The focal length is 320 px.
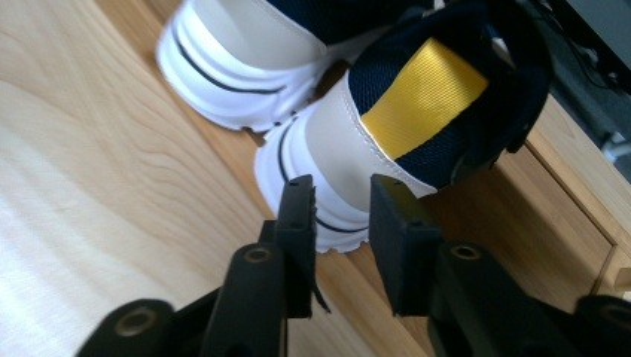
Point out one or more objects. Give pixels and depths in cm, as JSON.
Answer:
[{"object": "sneaker", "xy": [387, 127], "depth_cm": 12.4}]

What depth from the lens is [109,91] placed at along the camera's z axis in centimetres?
17.5

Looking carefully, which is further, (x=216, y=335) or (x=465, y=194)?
(x=465, y=194)

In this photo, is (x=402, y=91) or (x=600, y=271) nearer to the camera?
(x=402, y=91)

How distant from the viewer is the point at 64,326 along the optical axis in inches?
5.37

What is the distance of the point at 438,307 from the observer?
0.229ft

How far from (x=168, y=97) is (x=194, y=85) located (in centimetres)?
3.7

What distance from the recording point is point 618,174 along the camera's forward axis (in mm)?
300

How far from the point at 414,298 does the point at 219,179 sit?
131 mm

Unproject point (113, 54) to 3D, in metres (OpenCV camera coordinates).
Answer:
(-0.114, -0.070, 0.182)

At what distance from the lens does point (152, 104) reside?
7.08 inches

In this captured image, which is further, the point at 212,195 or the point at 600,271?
the point at 600,271

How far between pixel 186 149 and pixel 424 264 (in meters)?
0.15

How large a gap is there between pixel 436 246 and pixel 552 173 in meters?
0.26

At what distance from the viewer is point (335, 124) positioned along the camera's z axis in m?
0.14

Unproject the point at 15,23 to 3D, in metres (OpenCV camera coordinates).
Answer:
(-0.158, -0.082, 0.170)

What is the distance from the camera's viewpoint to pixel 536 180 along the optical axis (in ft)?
0.85

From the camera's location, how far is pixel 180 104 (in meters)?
0.18
